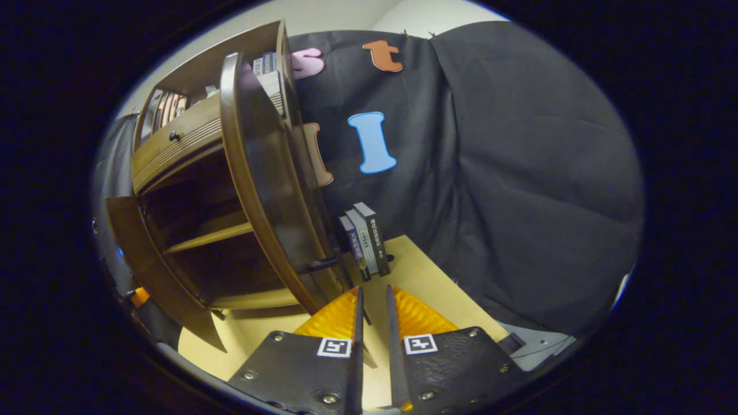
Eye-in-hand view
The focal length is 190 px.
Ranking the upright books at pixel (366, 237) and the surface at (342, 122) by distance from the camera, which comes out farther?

surface at (342, 122)

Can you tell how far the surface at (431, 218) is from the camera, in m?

0.433

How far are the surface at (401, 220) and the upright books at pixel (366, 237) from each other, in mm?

166

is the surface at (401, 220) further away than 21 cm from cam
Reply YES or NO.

YES

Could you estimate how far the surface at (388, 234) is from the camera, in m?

0.418

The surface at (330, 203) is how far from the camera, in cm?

36.9

